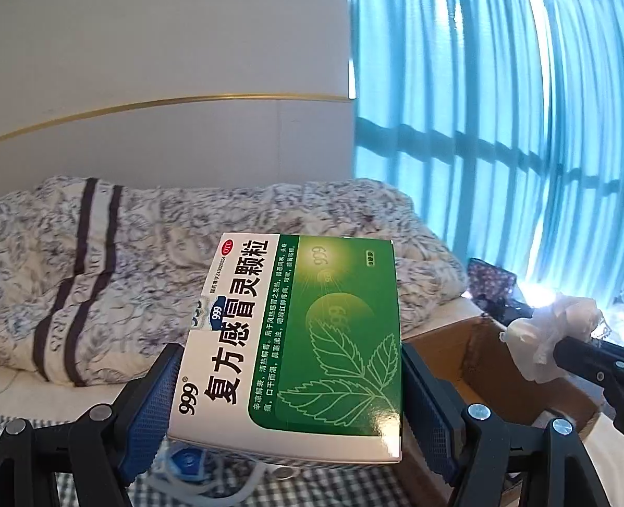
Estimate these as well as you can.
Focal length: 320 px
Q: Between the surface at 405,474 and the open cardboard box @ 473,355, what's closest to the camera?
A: The nearer one is the surface at 405,474.
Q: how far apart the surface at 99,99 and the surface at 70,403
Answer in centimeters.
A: roughly 110.1 centimeters
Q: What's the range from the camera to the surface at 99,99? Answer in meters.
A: Somewhere near 0.948 meters.
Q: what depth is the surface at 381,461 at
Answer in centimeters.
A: I'd estimate 7.3 centimeters.
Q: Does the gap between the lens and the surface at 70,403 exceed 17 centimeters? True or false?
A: True.
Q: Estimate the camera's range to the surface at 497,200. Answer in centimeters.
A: Around 178.6 centimeters.
